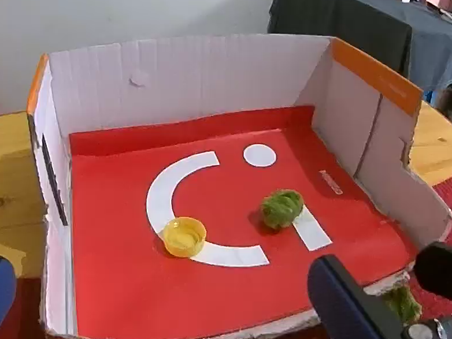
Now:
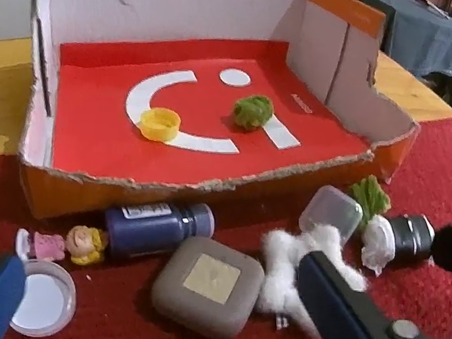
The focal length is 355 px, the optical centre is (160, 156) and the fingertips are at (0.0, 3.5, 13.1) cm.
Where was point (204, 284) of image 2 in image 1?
out of view
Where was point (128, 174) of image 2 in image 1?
[155, 323]
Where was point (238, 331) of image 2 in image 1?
out of view
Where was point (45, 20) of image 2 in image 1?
[49, 118]
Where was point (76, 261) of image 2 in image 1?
out of view
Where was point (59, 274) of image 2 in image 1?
out of view
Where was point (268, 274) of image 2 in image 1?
out of view
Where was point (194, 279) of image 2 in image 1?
out of view
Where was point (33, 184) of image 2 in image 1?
out of view
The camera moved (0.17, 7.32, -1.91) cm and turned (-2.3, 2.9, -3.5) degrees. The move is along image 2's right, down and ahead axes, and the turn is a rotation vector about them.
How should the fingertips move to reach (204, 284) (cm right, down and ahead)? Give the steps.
In image 1: out of view, so can't triangulate
Estimated depth: about 16.0 cm
Right of the camera: about 2.1 cm
Down from the camera: about 6.1 cm
From the fingertips = (right, down, depth) - fingertips = (2.1, 6.1, 16.0) - (0.0, 3.5, 13.1) = (2.1, 2.6, 2.9) cm
Between the fingers? no
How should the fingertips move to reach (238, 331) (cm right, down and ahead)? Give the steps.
In image 1: out of view, so can't triangulate
Estimated depth: about 14.8 cm
Right of the camera: about 3.6 cm
Down from the camera: about 8.1 cm
From the fingertips = (right, down, depth) - fingertips = (3.6, 8.1, 14.8) - (0.0, 3.5, 13.1) = (3.6, 4.6, 1.7) cm
Between the fingers? no
